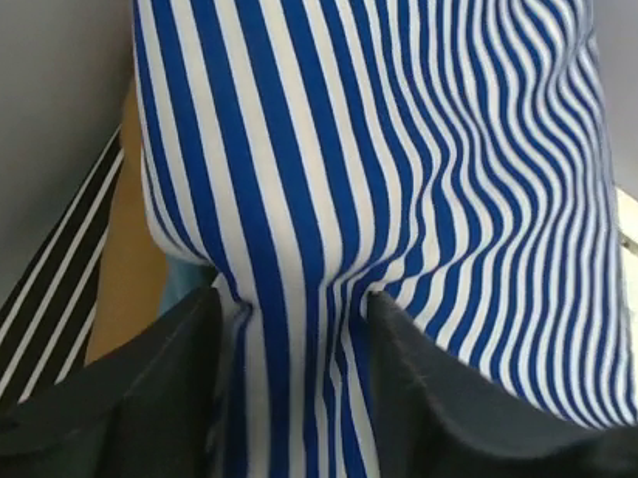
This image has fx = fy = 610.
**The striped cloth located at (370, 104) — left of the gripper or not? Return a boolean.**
False

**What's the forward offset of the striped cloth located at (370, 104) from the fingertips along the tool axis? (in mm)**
31

